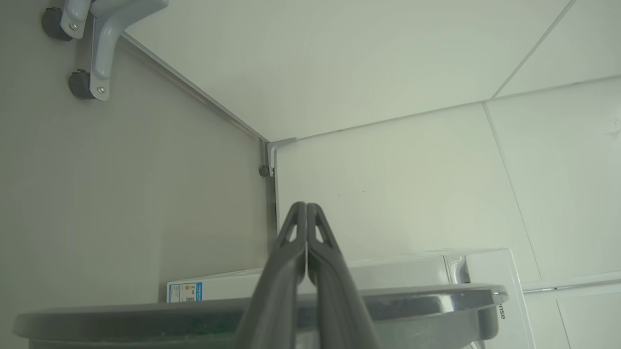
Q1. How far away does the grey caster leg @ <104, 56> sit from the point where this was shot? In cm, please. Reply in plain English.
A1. From the viewpoint of this photo, the grey caster leg @ <104, 56> is 53.6 cm away.

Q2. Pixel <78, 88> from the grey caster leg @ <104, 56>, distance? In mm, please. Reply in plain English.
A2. A string stretched from pixel <78, 88> to the grey caster leg @ <104, 56> would measure 93 mm.

